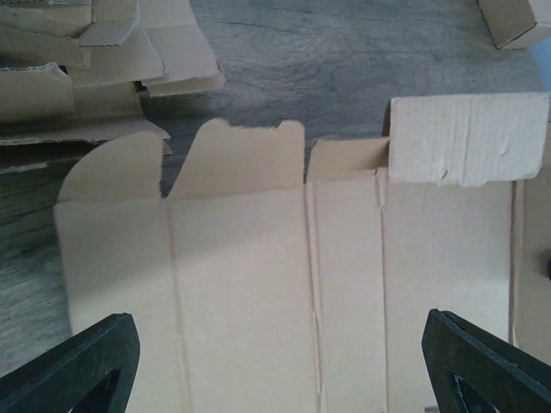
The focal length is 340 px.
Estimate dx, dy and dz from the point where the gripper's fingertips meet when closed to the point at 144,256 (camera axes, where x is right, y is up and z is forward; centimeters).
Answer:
(-7.1, 1.0, 8.0)

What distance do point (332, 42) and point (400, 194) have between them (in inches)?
7.77

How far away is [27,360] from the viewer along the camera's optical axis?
0.579 ft

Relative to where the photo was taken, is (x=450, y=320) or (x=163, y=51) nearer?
(x=450, y=320)

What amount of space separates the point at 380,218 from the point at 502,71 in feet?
1.390

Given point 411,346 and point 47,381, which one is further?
point 411,346

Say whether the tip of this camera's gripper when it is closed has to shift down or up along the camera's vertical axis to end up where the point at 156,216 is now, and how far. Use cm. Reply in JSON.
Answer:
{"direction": "up", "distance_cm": 3.1}

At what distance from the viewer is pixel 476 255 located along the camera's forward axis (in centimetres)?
23.0

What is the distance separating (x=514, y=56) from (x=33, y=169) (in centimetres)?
62.8

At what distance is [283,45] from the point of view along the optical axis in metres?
0.303

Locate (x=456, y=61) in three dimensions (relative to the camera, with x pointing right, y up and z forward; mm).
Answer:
(230, 191, 431)

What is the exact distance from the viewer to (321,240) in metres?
0.211

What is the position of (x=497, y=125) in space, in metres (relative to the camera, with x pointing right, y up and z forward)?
(0.117, 0.045, 0.179)

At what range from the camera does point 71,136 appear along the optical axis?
0.530 ft

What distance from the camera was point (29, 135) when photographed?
0.519ft

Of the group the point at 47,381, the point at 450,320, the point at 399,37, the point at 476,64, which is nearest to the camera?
the point at 47,381

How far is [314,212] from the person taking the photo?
0.207m

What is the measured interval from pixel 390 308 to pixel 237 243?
0.114m

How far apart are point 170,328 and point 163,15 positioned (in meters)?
0.216

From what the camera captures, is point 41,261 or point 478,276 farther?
point 478,276

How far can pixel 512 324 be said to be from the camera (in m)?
0.242

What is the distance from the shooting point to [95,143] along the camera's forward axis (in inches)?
6.33

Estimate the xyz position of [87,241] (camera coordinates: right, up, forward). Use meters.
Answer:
(-0.092, -0.015, 0.161)

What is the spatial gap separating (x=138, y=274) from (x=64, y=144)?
7.6cm

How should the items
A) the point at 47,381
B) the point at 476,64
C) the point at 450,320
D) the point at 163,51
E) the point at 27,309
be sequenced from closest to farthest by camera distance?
1. the point at 47,381
2. the point at 450,320
3. the point at 27,309
4. the point at 163,51
5. the point at 476,64

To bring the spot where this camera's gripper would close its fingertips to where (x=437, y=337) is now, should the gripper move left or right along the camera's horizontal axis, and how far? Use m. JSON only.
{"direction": "right", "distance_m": 0.041}

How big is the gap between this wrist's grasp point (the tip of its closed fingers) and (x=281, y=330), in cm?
12.4
